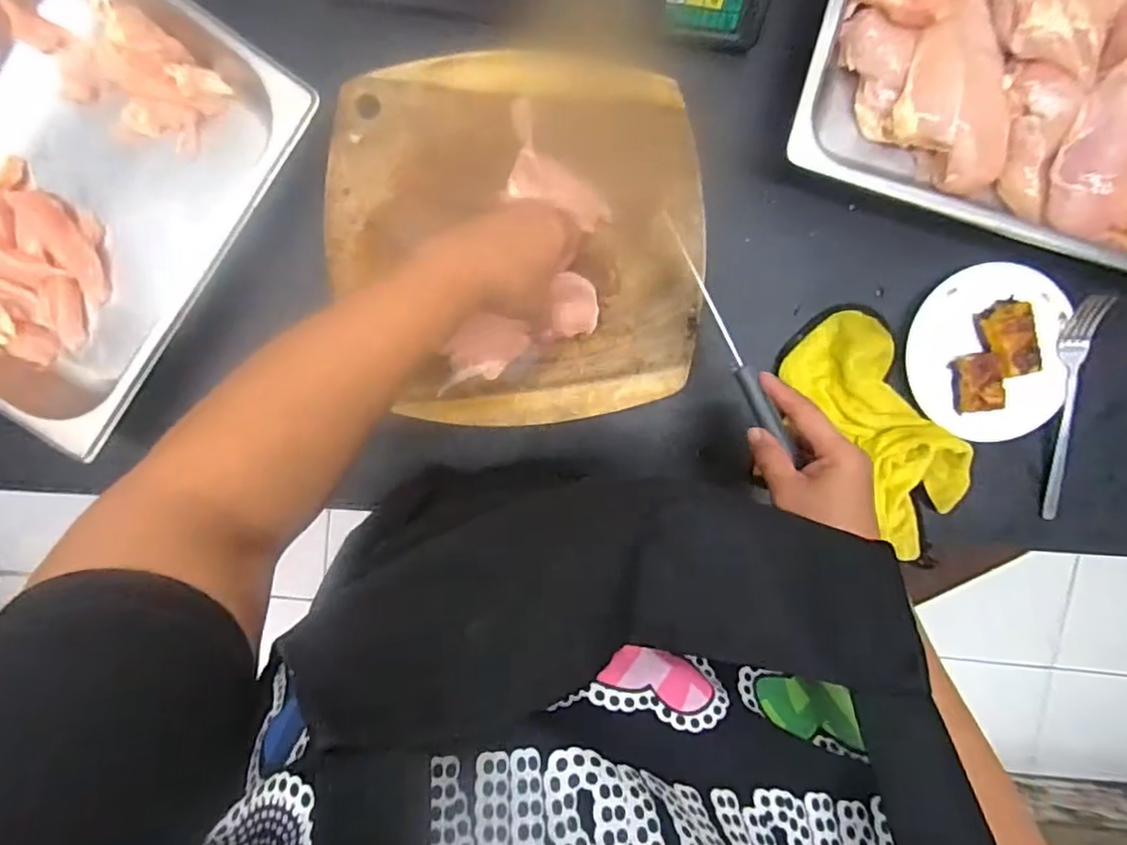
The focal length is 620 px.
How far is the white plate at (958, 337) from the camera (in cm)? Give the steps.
Edges: (988, 262), (988, 443)
True size ~ 15.5 cm
Size in the image = 443 - 262 = 181 px
Distance = focal length * true size / size in the image = 620 * 15.5 / 181 = 53.1 cm
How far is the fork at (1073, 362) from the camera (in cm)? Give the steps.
Edges: (1105, 294), (1041, 518)
True size ~ 20.3 cm
Size in the image = sqrt((1105 - 1041)**2 + (518 - 294)**2) = 233 px
Distance = focal length * true size / size in the image = 620 * 20.3 / 233 = 54.0 cm
